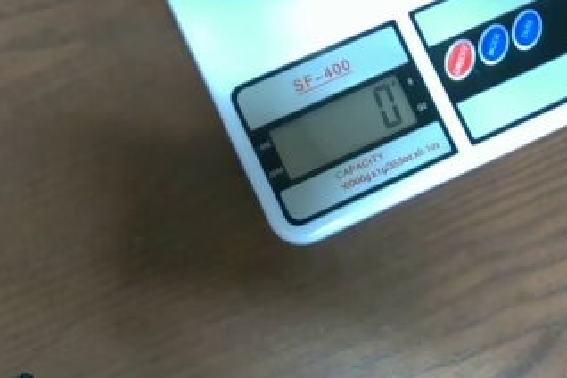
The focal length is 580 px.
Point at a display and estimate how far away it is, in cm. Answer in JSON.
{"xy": [368, 116], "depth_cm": 21.2}
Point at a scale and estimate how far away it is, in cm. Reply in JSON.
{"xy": [400, 29], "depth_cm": 21.6}
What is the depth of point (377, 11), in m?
0.216
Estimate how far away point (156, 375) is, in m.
0.212
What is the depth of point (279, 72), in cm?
21.2
